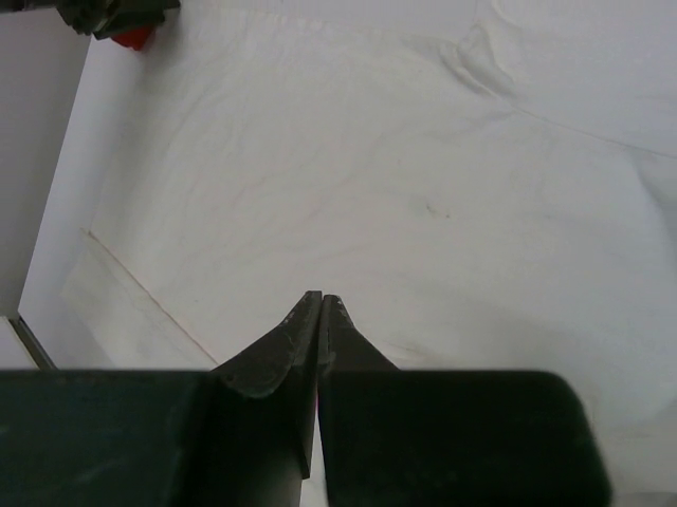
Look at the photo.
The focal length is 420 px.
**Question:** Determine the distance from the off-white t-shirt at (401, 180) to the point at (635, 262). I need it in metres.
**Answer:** 0.145 metres

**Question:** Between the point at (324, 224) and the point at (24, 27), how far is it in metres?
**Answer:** 0.551 metres

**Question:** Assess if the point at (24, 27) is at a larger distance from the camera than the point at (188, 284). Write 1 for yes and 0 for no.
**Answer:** 1

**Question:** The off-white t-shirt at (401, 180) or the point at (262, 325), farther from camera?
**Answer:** the point at (262, 325)

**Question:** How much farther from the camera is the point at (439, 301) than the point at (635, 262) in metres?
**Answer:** 0.056 metres

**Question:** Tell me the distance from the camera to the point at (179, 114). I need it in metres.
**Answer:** 0.458 metres

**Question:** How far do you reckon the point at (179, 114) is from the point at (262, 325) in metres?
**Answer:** 0.268 metres

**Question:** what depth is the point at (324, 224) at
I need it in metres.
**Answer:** 0.322 metres

